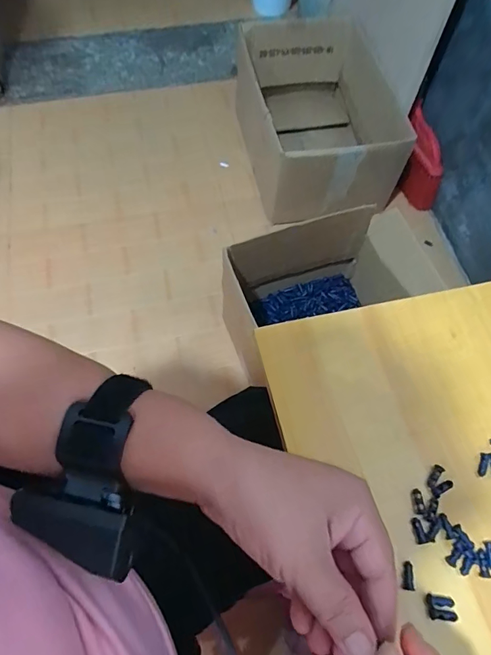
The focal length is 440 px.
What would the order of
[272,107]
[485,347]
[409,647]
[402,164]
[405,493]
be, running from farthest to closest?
1. [272,107]
2. [402,164]
3. [485,347]
4. [405,493]
5. [409,647]

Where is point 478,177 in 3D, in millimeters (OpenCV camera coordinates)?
(454, -292, 853)

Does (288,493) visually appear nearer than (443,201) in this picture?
Yes

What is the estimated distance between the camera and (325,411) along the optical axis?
338 mm

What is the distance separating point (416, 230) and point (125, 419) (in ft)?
3.096

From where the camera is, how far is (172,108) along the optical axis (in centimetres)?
113.7

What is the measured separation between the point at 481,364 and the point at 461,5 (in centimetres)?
78.1

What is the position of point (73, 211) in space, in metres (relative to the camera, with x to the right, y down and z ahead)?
(-0.404, -0.271, 1.027)

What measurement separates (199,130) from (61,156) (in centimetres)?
34.9

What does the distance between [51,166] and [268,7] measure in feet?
2.727

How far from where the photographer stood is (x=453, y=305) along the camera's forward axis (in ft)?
1.219

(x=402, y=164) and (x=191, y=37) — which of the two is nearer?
(x=402, y=164)

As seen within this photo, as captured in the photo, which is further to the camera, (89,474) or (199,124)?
(199,124)

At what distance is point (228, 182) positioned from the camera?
3.424ft

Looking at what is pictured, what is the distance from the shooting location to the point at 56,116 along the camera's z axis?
110.9 cm

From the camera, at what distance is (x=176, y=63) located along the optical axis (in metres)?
1.221

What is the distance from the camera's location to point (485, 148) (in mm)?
829

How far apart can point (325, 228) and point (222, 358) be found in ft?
1.091

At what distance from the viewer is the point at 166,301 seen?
0.915 meters

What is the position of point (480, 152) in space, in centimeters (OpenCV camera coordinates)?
(45.0, -33.5, 84.1)

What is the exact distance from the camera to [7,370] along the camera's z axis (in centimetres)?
23.9

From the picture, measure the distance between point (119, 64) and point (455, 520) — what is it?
4.422 feet

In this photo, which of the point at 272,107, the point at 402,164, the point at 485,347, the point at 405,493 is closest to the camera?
the point at 405,493
